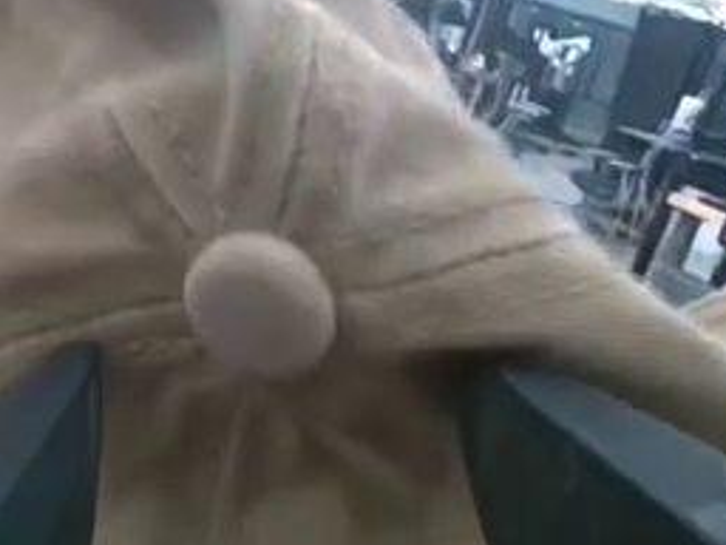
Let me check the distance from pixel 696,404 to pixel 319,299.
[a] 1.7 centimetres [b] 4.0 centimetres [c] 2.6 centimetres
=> [b]
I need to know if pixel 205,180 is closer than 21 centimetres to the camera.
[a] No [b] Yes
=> [b]
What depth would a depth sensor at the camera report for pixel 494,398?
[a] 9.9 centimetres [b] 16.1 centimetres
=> [a]
